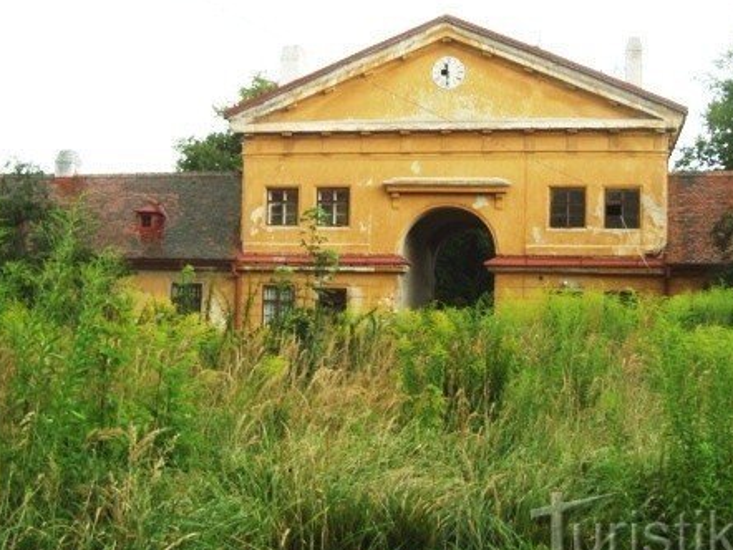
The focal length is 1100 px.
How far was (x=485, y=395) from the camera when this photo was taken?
7958 mm

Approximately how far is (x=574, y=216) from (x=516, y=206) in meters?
1.68

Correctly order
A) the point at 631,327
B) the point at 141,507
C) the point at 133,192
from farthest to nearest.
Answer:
the point at 133,192, the point at 631,327, the point at 141,507

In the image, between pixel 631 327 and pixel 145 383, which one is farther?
pixel 631 327

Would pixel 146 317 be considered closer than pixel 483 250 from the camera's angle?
Yes

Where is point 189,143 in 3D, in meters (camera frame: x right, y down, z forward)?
(-7.65, -5.72, 47.99)

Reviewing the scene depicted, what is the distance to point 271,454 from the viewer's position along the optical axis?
254 inches

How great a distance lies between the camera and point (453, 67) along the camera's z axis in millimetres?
31852

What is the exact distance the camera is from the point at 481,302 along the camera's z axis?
38.7 feet

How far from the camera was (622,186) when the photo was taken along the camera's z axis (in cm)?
3087

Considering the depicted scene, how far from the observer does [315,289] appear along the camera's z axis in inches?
407

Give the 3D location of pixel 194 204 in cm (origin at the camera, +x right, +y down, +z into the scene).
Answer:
(-549, -226, 3546)

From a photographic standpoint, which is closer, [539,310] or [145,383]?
[145,383]

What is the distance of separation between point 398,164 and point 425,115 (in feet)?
5.41

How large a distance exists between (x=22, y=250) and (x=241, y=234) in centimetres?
906

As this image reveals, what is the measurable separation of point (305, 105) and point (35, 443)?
91.9 feet

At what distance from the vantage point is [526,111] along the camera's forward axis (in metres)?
31.5

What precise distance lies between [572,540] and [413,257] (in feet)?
93.1

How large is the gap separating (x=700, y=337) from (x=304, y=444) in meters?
2.85

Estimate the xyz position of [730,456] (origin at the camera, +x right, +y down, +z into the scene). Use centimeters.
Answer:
(188, 94, 564)

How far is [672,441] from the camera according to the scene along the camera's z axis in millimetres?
5941

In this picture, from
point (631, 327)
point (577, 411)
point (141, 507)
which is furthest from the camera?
point (631, 327)

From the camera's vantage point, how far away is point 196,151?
4704 centimetres
